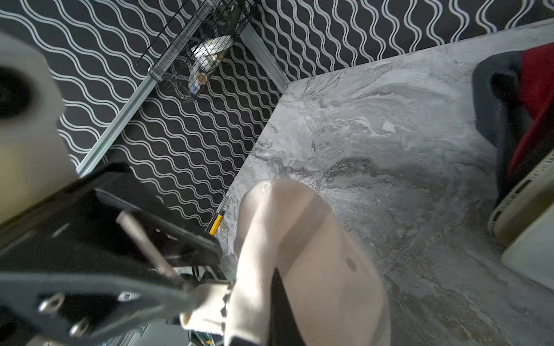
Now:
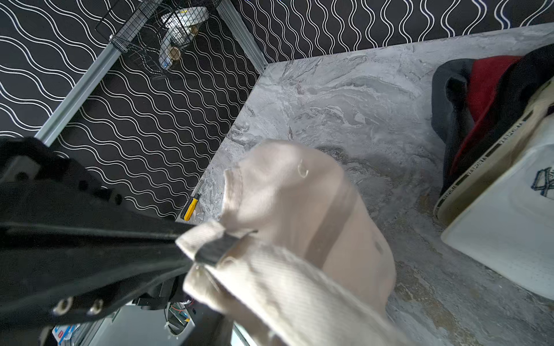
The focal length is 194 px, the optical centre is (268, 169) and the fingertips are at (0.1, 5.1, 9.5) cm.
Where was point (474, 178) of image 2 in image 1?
[540, 184]
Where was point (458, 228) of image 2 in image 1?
[523, 249]
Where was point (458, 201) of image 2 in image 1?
[520, 214]
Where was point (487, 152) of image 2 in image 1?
[552, 152]
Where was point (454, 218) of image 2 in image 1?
[516, 236]
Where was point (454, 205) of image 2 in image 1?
[515, 219]
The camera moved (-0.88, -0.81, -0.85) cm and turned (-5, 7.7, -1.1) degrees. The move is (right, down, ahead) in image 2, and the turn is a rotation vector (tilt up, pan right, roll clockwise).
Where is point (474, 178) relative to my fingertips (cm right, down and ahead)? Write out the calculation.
Same point in image 1: (540, 184)
Lens distortion: small
With the camera's turn undone = (540, 184) rotated by (5, -7.7, 1.1) degrees = (474, 170)
Disparity in y = 170 − 178 = -8 px, too small to triangulate
Depth ≈ 21.0 cm
Right of the camera = (x − centre x) × depth ÷ focal length = (474 − 268) × 21.0 ÷ 194 = 22.3 cm
Down from the camera = (y − centre y) × depth ÷ focal length = (178 − 169) × 21.0 ÷ 194 = 1.0 cm
From the fingertips = (right, down, depth) − fingertips = (22.3, 1.0, 21.0) − (0.1, 5.1, 9.5) = (22.2, -4.1, 11.5) cm
If I closed now, would that point be between the fingertips? no
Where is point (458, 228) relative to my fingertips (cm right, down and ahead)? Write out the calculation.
Same point in image 1: (523, 249)
Lens distortion: small
With the camera's turn undone = (523, 249) rotated by (5, -7.7, 1.1) degrees = (455, 224)
Disparity in y = 224 − 228 = -4 px, too small to triangulate
Depth ≈ 22.8 cm
Right of the camera ≈ 22.4 cm
Down from the camera ≈ 6.5 cm
From the fingertips = (right, down, depth) − fingertips = (22.4, 6.5, 22.8) − (0.1, 5.1, 9.5) = (22.3, 1.4, 13.3) cm
If I closed now, would that point be between the fingertips? no
